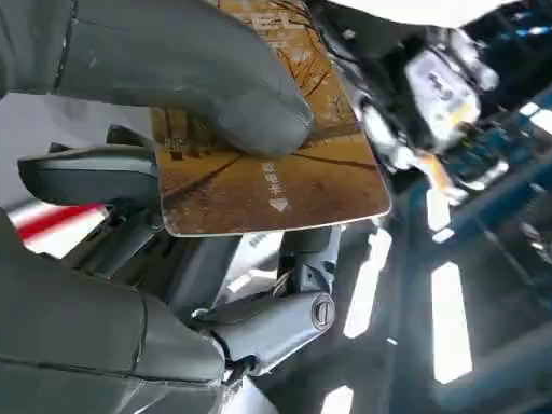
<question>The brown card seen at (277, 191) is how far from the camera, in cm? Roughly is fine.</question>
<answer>11 centimeters</answer>
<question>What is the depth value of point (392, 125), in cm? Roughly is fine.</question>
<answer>212 centimeters</answer>
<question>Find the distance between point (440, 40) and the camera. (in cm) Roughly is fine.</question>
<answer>221 centimeters</answer>
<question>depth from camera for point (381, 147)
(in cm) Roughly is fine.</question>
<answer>217 centimeters</answer>
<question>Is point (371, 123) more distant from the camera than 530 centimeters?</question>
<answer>No</answer>
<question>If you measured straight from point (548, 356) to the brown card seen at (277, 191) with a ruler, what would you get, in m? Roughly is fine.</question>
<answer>2.61 meters</answer>
